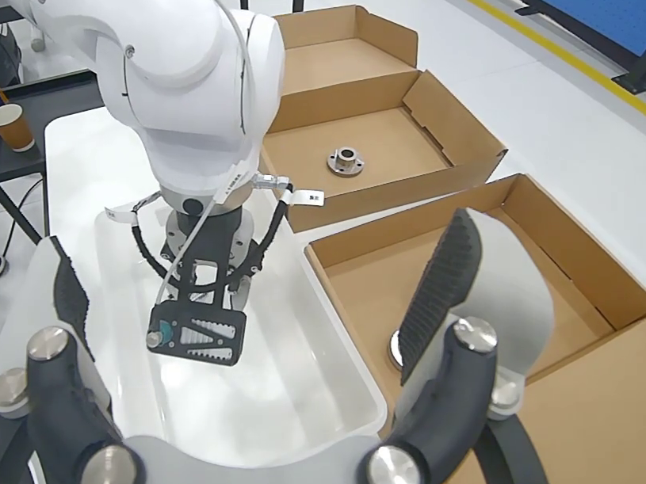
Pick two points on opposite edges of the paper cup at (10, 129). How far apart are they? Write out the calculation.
Actual span ≈ 10.9 cm
Opposite edges: (1, 106), (19, 151)
Span in pixels = √((19 − 1)² + (151 − 106)²) = 48 px
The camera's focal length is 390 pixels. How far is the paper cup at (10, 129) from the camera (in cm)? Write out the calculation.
Depth = focal length × actual span ÷ span in pixels = 390 × 10.9 ÷ 48 = 88.6 cm
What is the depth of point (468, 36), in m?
1.950
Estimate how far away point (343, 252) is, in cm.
48.1
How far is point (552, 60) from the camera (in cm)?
181.4
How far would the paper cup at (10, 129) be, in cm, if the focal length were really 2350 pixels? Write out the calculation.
Depth = focal length × actual span ÷ span in pixels = 2350 × 10.9 ÷ 48 = 533.6 cm
